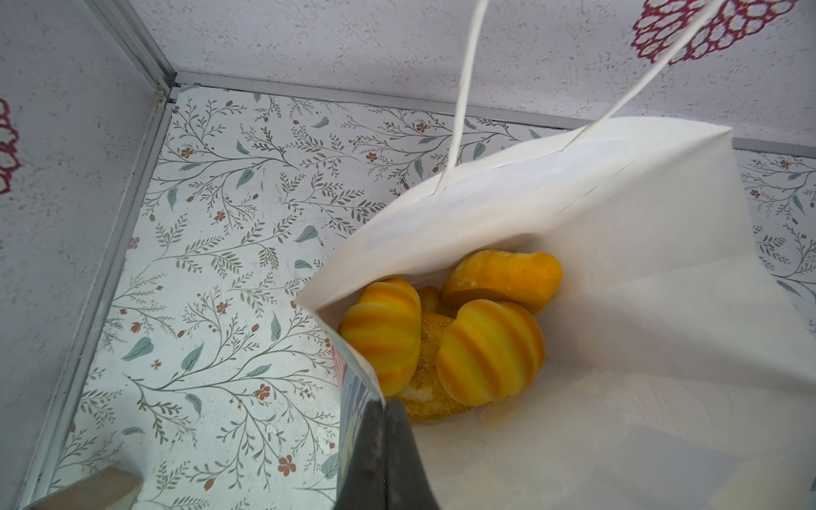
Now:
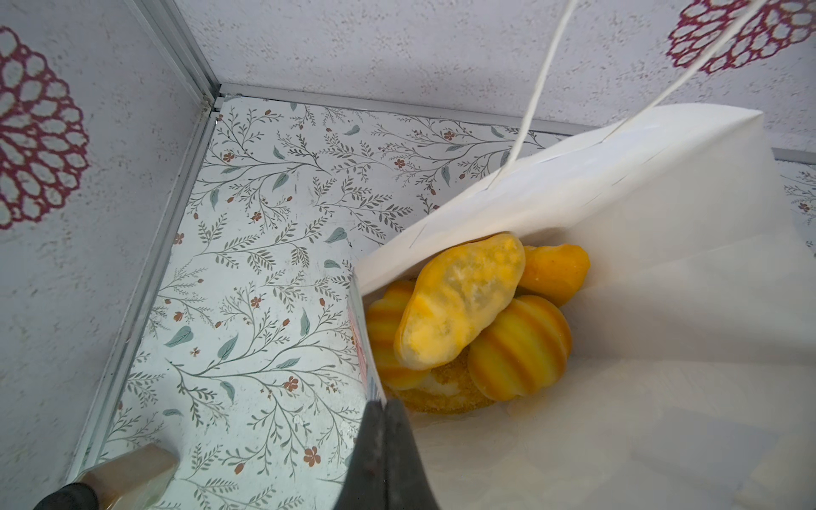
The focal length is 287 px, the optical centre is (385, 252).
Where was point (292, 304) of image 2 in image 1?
[261, 309]
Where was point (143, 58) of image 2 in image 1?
[81, 43]
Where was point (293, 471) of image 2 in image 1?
[267, 482]
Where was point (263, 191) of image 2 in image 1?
[226, 189]
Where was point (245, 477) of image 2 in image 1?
[216, 492]
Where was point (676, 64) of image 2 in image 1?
[640, 55]
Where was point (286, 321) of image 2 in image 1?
[255, 327]
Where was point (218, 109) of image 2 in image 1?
[174, 100]
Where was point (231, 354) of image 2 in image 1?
[196, 364]
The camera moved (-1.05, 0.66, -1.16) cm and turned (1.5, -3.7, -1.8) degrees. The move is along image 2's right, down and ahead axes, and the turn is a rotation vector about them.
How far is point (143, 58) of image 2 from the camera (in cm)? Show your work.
Same point in image 1: (81, 43)
Lens distortion: small, but non-square pixels can throw off triangulation
Depth by eye ≈ 39.6 cm
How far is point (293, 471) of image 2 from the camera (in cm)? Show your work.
Same point in image 1: (267, 482)
Lens distortion: small, but non-square pixels can throw off triangulation
Depth by eye ≈ 31.8 cm
